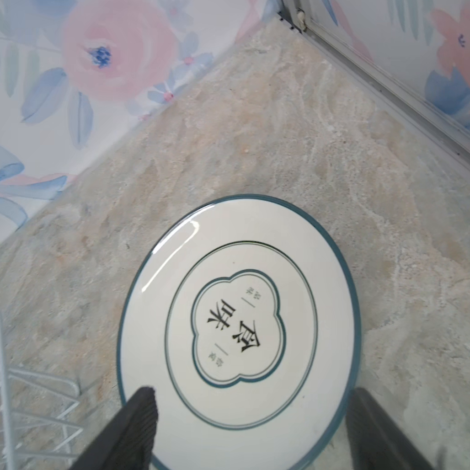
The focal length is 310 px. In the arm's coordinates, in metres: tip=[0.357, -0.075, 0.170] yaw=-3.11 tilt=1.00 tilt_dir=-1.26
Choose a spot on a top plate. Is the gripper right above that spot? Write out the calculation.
Top plate: at (238, 333)
Going straight down, the gripper lands at: (326, 399)
Offset right in the image ≈ -0.068 m
Offset up in the image ≈ 0.046 m
Image right, in the arm's axes = (cos(yaw), sin(yaw)) = (cos(-3.11), sin(-3.11)) = (-1.000, -0.032)
Image up, in the arm's axes = (-sin(yaw), cos(yaw)) = (0.032, -1.000)
Move = offset right * image right + offset up * image up = -0.068 * (-1.000, -0.032) + 0.046 * (0.032, -1.000) = (0.069, -0.044) m
Target = tip + move = (0.357, -0.075) + (0.069, -0.044) = (0.426, -0.119) m
Length of the move = sqrt(0.069^2 + (-0.044)^2) = 0.082 m
Lined up (within 0.02 m)? 0.082 >= 0.02, so no
